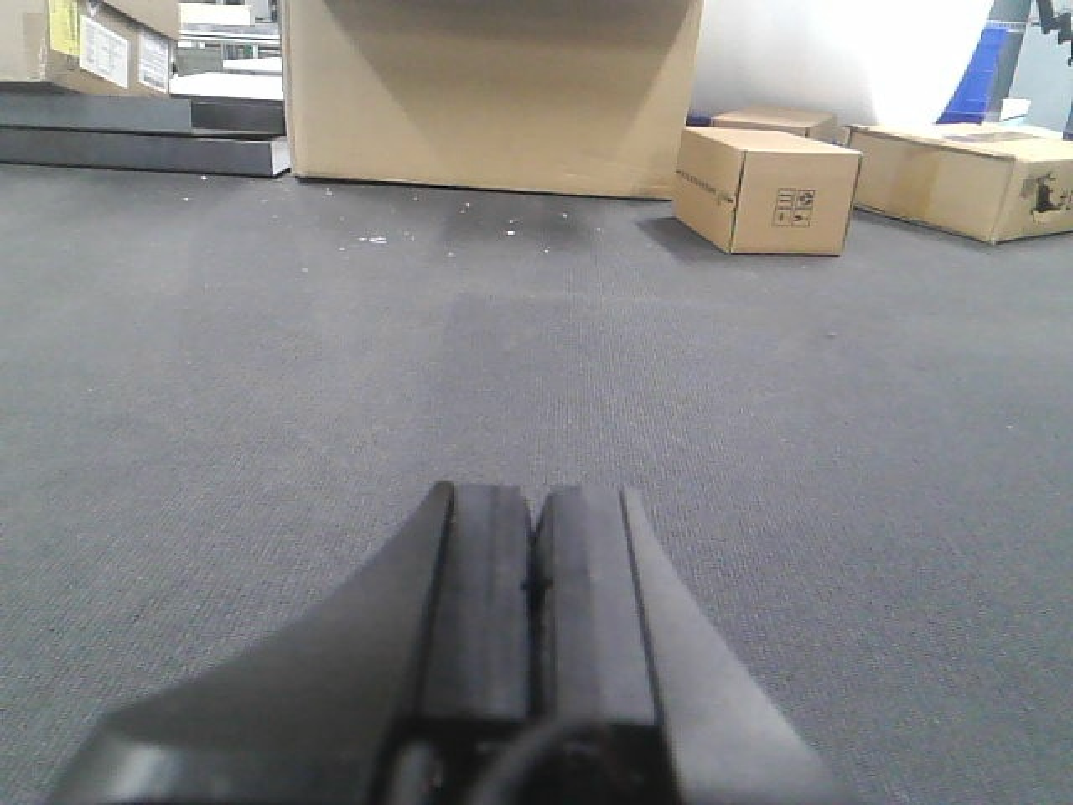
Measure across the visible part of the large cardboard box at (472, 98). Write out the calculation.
Real span: about 43.2 cm
Endpoints: (287, 98), (688, 98)
Span in the image = 688 - 287 = 401 px
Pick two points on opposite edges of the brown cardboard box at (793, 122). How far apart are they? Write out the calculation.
Real span: about 13.1 cm
Endpoints: (724, 113), (837, 128)
Span in the image = sqrt((837 - 724)^2 + (128 - 113)^2) = 114 px
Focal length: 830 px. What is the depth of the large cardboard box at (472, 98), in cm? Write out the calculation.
Depth = focal length * real span / span in the image = 830 * 43.2 / 401 = 89.4 cm
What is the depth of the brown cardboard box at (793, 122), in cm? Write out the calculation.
Depth = focal length * real span / span in the image = 830 * 13.1 / 114 = 95.4 cm
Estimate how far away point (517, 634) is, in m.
0.083
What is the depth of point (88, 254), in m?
0.656
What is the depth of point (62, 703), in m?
0.254
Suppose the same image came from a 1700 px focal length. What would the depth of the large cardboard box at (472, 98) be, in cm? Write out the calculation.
Depth = focal length * real span / span in the image = 1700 * 43.2 / 401 = 183.1 cm
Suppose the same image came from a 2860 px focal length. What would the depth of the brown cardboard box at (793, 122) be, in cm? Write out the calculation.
Depth = focal length * real span / span in the image = 2860 * 13.1 / 114 = 328.6 cm
